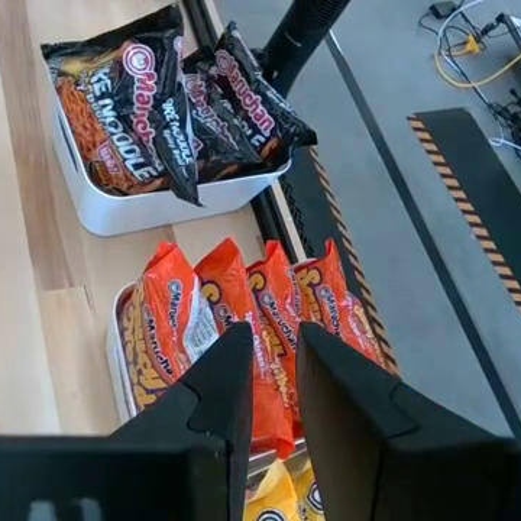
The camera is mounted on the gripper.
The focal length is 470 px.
**Scanning the photo from top to bottom, do you reach the Fire Noodle packet at pixel x=115, y=71 after the orange-red packet at pixel x=170, y=333?**
no

**If the screen darkens row by row starting at the bottom, which of the orange-red packet at pixel x=170, y=333 or the Fire Noodle packet at pixel x=115, y=71 goes dark first?**
the orange-red packet

